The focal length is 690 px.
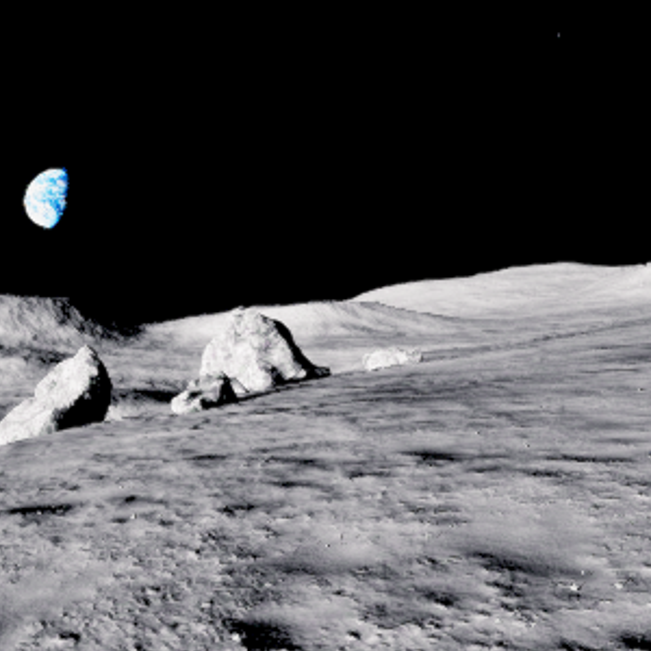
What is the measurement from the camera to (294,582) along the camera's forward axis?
18.3 ft

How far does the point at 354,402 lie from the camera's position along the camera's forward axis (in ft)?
57.9

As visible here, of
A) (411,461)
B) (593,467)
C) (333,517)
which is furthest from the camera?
(411,461)

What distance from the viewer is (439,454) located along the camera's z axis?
9.41m

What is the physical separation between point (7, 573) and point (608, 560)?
528cm

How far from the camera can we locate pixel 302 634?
15.3 ft

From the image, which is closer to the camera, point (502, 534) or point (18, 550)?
point (502, 534)

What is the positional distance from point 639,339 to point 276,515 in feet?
68.6

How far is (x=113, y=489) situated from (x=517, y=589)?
276 inches

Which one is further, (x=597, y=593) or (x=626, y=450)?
(x=626, y=450)

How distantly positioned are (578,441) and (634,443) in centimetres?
71

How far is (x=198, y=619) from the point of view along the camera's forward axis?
5.10 meters

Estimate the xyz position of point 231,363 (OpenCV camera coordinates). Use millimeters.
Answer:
(-6020, 2305, 43956)

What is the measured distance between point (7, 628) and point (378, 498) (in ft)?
12.2

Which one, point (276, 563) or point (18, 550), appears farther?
point (18, 550)

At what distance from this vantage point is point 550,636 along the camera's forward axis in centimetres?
429

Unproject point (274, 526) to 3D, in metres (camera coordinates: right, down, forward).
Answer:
(-0.52, 1.97, 7.12)

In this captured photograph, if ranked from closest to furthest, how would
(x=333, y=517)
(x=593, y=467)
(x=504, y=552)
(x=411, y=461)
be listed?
(x=504, y=552)
(x=333, y=517)
(x=593, y=467)
(x=411, y=461)

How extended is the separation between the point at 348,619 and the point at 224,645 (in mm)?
819

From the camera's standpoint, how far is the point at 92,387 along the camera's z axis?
42616 mm

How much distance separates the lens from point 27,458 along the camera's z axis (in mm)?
16525

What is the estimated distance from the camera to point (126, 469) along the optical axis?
40.1 ft

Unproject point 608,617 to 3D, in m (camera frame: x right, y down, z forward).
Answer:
(1.68, 1.73, 4.44)
